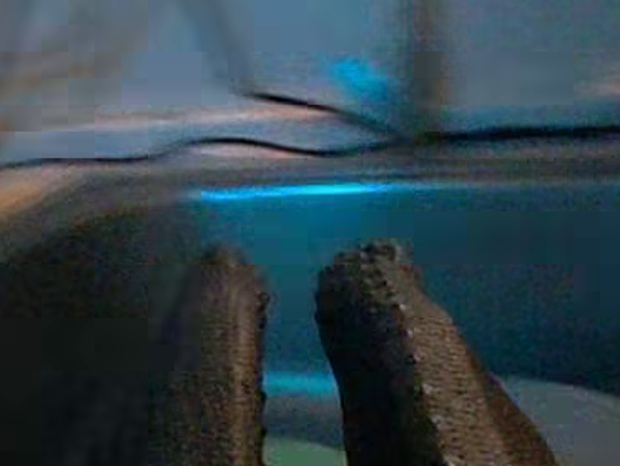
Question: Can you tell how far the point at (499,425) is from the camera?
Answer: 2.6 in

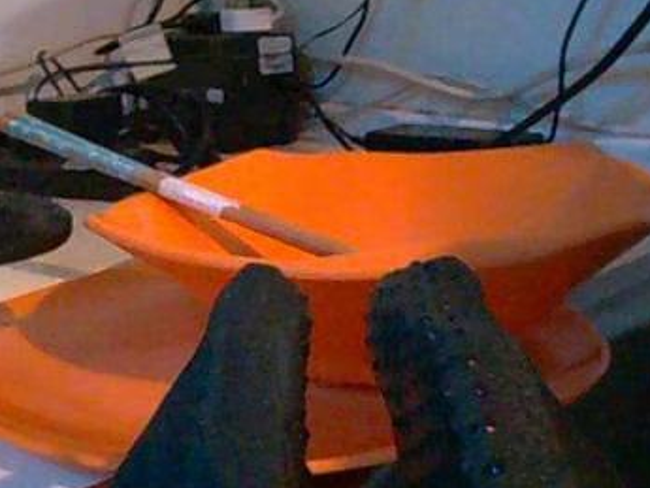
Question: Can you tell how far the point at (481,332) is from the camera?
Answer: 3.2 in

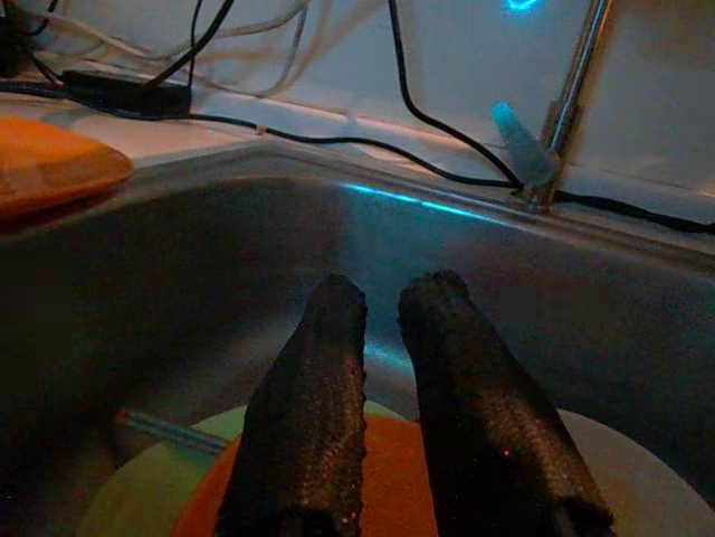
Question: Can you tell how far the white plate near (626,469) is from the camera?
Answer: 11.5 in

